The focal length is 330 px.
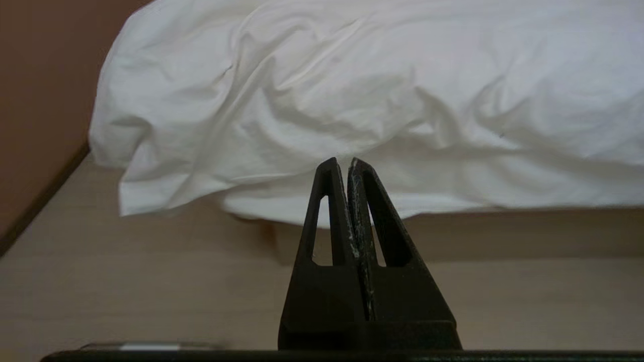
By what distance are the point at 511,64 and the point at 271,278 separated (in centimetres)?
75.3

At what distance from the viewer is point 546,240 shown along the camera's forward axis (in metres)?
0.902

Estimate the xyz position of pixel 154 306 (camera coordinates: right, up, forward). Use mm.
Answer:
(-454, -334, 864)

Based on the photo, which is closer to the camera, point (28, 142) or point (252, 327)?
point (252, 327)

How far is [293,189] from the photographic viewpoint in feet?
2.097

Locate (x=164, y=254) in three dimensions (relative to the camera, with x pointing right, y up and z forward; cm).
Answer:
(-48.3, -22.0, 98.2)

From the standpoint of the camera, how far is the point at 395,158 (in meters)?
0.596

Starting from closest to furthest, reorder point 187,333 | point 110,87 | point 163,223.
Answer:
point 110,87 → point 187,333 → point 163,223

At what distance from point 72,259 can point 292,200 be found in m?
0.802

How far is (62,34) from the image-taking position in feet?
4.080

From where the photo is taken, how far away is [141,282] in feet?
3.007

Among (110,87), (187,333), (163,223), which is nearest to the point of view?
(110,87)

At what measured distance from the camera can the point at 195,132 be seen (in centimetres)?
51.1

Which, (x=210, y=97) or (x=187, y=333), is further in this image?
(x=187, y=333)

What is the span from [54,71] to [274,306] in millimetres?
1204

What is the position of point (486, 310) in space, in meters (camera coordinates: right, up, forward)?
(0.431, -0.339, 0.852)

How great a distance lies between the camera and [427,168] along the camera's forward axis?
621 millimetres

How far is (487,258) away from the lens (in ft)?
3.128

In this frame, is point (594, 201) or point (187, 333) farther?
point (187, 333)

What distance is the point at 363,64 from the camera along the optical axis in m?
0.510

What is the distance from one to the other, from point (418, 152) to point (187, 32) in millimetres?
448

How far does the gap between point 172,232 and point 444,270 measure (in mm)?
849

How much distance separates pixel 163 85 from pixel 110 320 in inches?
27.27
